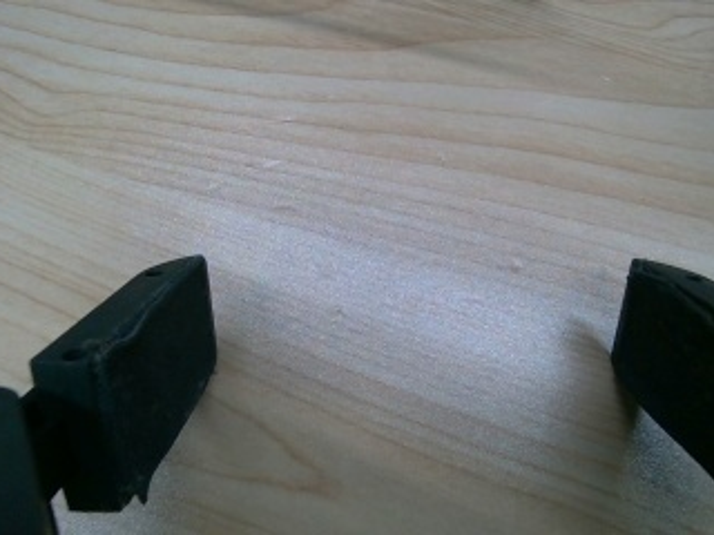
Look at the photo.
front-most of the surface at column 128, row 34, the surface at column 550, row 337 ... The surface at column 550, row 337
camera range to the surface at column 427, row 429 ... 9.3cm
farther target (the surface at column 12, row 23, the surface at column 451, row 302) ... The surface at column 12, row 23
